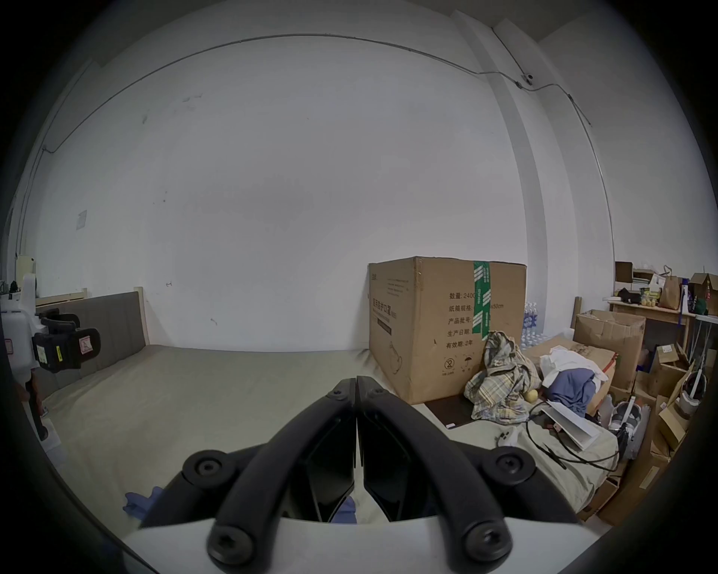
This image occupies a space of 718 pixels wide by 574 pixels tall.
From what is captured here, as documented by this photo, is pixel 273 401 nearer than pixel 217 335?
Yes

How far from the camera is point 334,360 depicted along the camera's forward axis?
1.054 metres

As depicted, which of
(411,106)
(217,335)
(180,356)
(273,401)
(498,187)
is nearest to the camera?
(273,401)

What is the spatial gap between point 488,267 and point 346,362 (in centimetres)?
78.4

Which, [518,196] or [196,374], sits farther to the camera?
[518,196]

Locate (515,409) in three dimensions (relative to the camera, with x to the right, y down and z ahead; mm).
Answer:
(462, 358, 446)

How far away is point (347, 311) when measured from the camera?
4.000 feet

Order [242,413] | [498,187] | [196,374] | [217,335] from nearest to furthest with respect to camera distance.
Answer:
[242,413], [196,374], [217,335], [498,187]

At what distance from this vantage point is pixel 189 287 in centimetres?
101.9

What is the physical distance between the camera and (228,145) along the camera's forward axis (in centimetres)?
99.0

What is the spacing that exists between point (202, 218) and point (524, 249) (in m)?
2.433

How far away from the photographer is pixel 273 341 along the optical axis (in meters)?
1.140

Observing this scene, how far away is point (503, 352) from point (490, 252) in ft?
3.438

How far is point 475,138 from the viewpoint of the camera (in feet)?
4.291

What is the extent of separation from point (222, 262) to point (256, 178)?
0.529m

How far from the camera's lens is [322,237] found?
115.8 centimetres

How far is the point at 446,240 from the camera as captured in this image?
130.2 cm

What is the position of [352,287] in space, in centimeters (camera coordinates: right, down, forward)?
(-4.1, 0.1, 121.3)

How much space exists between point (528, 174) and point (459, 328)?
1.832 meters

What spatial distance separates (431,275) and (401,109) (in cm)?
138.4

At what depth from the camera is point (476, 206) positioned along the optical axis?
1337mm

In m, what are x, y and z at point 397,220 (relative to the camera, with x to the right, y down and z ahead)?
(0.232, -0.406, 1.230)

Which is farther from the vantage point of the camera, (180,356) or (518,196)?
(518,196)
